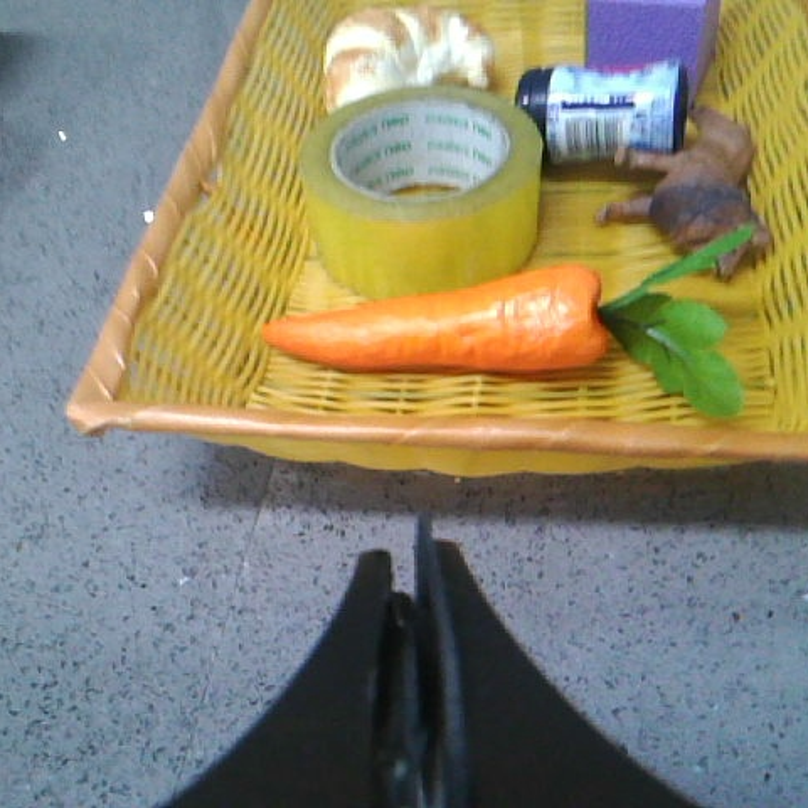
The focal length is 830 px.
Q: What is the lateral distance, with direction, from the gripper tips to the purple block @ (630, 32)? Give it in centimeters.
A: Right 11 centimeters.
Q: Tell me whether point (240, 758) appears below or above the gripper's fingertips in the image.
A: Below.
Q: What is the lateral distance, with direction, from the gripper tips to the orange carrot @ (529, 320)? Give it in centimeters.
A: Right 5 centimeters.
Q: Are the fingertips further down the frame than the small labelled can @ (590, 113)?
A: Yes.
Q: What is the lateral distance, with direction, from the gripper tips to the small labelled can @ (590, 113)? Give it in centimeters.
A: Right 9 centimeters.
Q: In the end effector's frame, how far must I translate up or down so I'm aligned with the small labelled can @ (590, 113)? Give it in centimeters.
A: Up 5 centimeters.
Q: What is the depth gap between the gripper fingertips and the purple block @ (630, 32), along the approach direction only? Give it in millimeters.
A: 364 millimeters.
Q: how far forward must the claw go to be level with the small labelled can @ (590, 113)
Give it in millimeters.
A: 322 millimeters.
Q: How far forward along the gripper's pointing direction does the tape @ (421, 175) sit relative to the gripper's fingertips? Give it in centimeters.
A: 34 centimeters.
